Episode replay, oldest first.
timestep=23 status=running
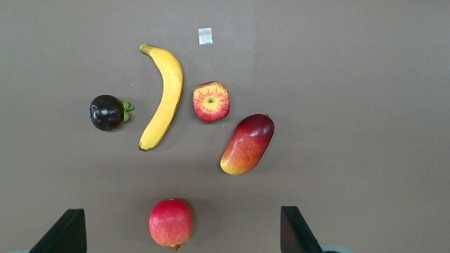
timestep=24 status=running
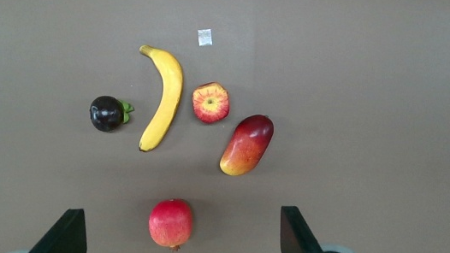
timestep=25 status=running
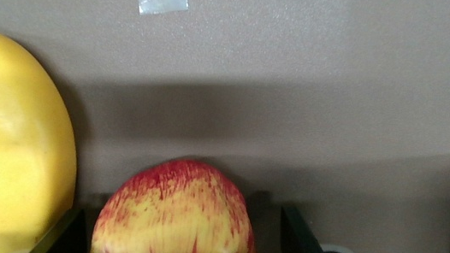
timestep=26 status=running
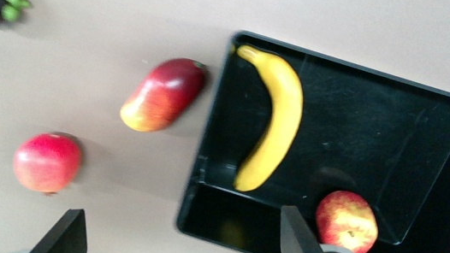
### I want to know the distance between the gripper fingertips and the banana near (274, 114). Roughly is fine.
10 in

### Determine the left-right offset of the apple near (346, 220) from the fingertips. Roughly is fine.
7 in to the right

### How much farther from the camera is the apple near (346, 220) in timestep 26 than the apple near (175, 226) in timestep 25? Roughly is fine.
11 in

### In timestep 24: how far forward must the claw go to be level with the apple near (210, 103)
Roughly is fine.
15 in

